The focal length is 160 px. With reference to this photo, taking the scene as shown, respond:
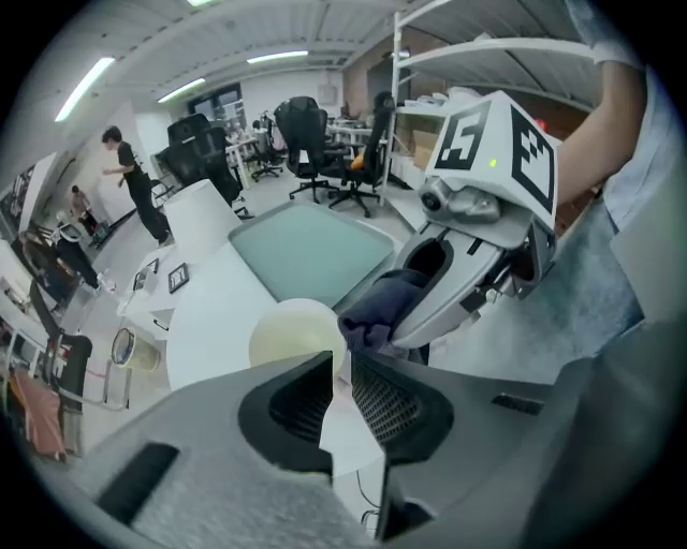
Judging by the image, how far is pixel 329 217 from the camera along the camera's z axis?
397 millimetres

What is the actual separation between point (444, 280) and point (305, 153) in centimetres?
178.0

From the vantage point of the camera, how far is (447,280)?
9.8cm

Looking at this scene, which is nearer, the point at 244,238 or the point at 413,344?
the point at 413,344

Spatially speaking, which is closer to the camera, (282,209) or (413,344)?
(413,344)

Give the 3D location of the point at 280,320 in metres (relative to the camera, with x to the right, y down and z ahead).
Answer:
(-0.053, 0.039, 0.128)

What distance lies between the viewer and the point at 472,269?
0.08 m

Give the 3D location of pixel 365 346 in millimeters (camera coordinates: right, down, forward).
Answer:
(16, 55, 113)

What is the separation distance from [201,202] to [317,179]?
6.854 ft

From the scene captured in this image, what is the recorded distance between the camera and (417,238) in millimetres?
151

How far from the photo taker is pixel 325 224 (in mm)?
374

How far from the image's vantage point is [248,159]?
2.40m

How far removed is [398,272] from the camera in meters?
0.14

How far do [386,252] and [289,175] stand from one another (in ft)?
10.46

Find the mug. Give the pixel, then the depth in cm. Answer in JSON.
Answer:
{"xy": [292, 335], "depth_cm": 12.6}

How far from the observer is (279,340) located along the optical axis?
0.411ft

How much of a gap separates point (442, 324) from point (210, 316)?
1.029 ft

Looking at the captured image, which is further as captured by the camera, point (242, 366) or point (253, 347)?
point (242, 366)
